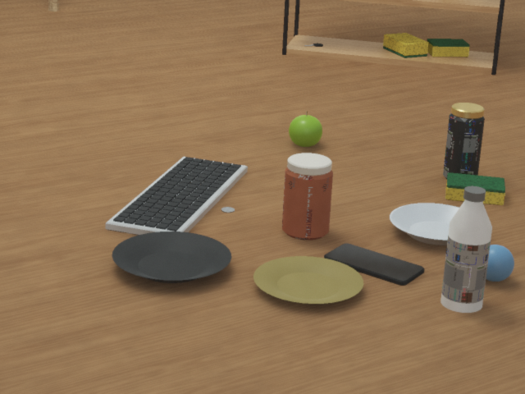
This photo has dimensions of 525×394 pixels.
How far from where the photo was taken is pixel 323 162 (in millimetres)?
1876

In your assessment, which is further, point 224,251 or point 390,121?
point 390,121

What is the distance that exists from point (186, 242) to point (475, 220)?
0.469 meters

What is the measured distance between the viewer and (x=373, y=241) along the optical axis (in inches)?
75.11

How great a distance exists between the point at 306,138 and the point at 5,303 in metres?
0.850

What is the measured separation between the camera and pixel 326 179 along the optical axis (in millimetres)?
1869

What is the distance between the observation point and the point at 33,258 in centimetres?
178.5

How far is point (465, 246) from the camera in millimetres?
1643

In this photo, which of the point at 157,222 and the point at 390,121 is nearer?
the point at 157,222

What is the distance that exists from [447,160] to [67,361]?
3.132ft

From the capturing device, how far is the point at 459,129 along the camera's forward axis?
2.145 m

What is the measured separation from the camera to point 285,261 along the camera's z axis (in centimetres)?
178.8

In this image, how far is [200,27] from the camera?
328.7 cm

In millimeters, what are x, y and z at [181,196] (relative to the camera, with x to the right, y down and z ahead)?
(-140, -1, 2012)

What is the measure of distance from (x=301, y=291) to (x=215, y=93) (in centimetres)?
104.4

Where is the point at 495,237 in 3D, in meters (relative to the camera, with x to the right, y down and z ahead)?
(0.391, 0.068, 1.947)

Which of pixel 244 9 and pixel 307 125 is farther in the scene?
pixel 244 9
